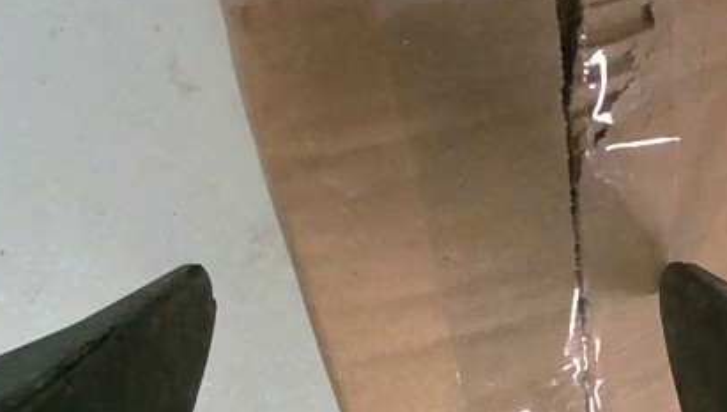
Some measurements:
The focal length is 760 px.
<question>Out of the surface at 450,409 and the surface at 167,16, which is closer in?</question>
<answer>the surface at 450,409</answer>
<question>does the surface at 167,253 sit further than 50 centimetres away from the lens
True or false?</question>
<answer>false</answer>
<question>Out of the surface at 121,53 and the surface at 542,389, which one is the farther away?</question>
<answer>the surface at 121,53</answer>
<question>If you measured straight from the surface at 542,389 to the surface at 713,122 with a ruler, what would you get?</question>
<answer>6.1 centimetres</answer>
<question>Estimate the real-world distance between the surface at 121,53 and the surface at 167,16.</question>
<answer>1.7 centimetres</answer>
<question>Which is the more distant of the surface at 713,122 and the surface at 78,206?</question>
<answer>the surface at 78,206</answer>
